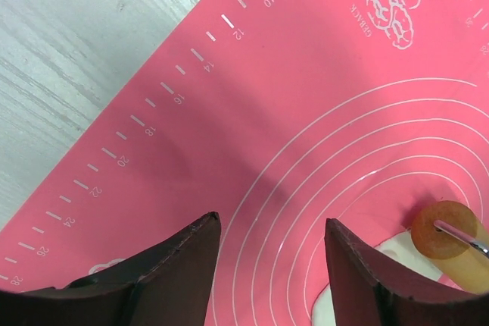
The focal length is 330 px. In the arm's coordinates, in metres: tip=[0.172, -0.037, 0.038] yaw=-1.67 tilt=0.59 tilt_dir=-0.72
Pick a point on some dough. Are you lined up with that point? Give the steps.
Dough: at (396, 248)
Spot straight below the gripper: (250, 193)
Offset right in the picture ≈ 0.104 m
Offset up in the picture ≈ -0.060 m
Picture right, in the arm's axes = (cos(yaw), sin(yaw)) = (cos(-1.67), sin(-1.67)) = (-0.099, -0.995)
Picture up, in the arm's axes = (-sin(yaw), cos(yaw)) = (0.995, -0.099)
Move = offset right * picture right + offset up * picture up = 0.104 * (-0.099, -0.995) + (-0.060) * (0.995, -0.099) = (-0.070, -0.098) m
Goal = tip + move = (0.172, -0.037) + (-0.070, -0.098) = (0.102, -0.135) m
Distance to move = sqrt((-0.070)^2 + (-0.098)^2) = 0.120 m
Lined up (within 0.02 m)? 0.120 >= 0.02, so no
